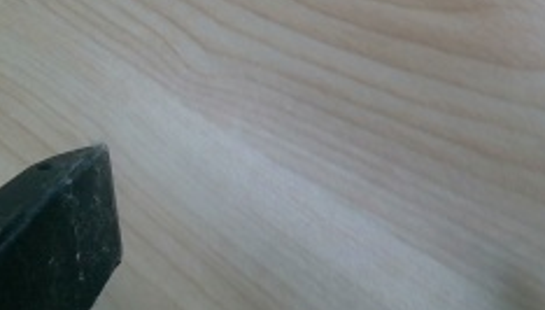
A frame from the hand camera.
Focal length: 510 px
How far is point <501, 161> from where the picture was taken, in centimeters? 12.8 centimeters.
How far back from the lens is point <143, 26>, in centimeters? 16.2 centimeters.
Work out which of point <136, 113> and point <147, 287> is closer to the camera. Point <147, 287>.
